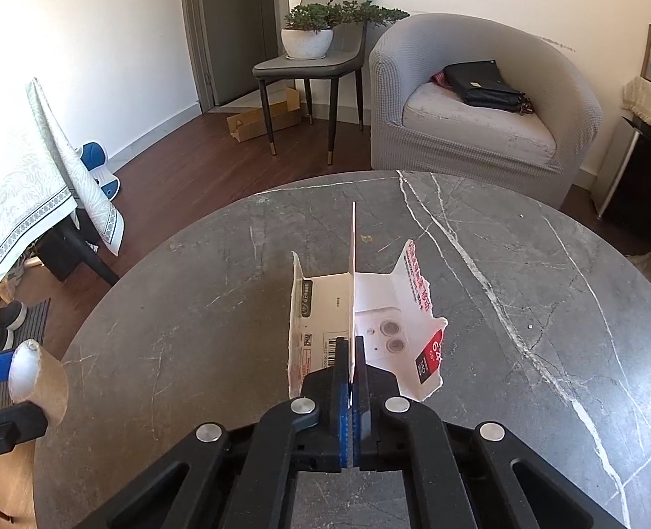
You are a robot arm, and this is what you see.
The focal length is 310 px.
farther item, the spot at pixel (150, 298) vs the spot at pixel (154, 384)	The spot at pixel (150, 298)
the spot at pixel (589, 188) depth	1068 mm
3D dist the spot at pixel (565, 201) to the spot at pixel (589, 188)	274 mm
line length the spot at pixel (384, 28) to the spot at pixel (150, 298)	1427 mm
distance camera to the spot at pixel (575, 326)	137 mm
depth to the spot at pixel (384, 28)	1041 mm
